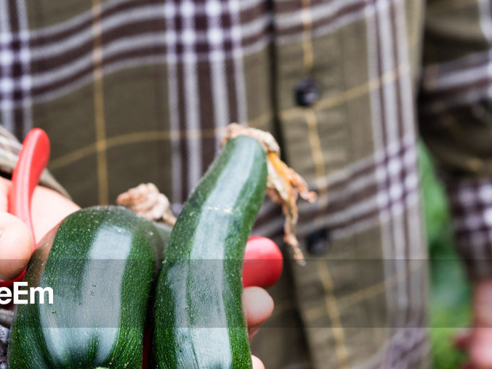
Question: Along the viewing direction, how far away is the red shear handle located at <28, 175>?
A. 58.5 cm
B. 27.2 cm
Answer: A

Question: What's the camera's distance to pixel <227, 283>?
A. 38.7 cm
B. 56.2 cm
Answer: B

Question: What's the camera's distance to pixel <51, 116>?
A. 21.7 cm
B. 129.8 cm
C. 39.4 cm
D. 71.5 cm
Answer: D

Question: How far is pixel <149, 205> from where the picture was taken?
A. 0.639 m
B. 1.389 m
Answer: A

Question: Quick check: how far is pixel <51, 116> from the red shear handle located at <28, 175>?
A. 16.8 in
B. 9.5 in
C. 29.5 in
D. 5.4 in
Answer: D

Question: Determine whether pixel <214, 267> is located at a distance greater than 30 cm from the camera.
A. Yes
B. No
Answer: A

